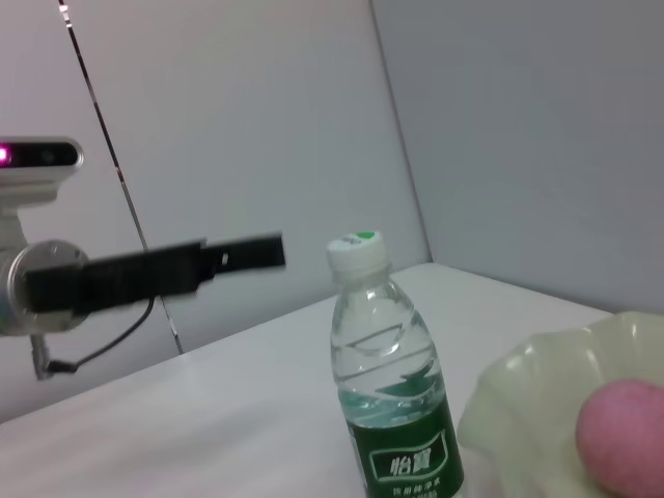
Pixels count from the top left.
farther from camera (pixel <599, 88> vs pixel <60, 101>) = pixel <60, 101>
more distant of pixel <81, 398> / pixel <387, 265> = pixel <81, 398>
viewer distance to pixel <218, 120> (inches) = 28.9
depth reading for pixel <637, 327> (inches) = 16.9
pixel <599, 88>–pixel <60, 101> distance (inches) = 20.9
